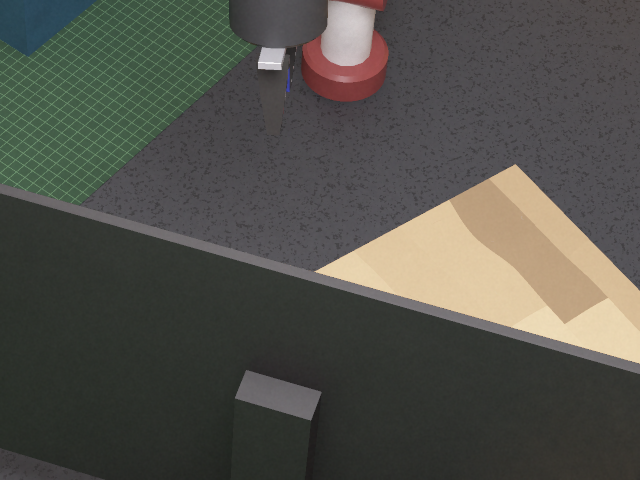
**I'm wondering how far the point at column 169, row 447 is from the point at column 626, row 351. Measure in m.**
roughly 0.47 m

**Give me the depth of the point at column 580, row 336. Measure in m.**
roughly 1.79 m

**In terms of distance from the camera, does the point at column 1, row 441 exceed the point at column 558, row 361?**
yes

